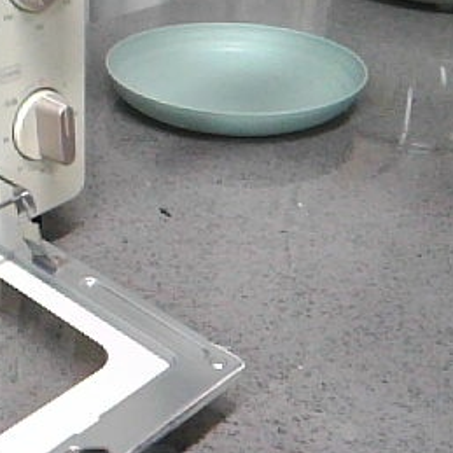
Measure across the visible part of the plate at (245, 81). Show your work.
Actual span ~ 18.6 cm
Edges: (112, 79), (366, 79)
Span in the image = 366 - 112 = 254 px
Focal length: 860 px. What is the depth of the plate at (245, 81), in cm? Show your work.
Depth = focal length * actual span / span in the image = 860 * 18.6 / 254 = 63.0 cm
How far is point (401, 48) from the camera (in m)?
0.73
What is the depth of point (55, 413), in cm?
31.8
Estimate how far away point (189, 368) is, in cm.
33.8
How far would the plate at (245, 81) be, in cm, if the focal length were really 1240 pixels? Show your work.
Depth = focal length * actual span / span in the image = 1240 * 18.6 / 254 = 90.8 cm
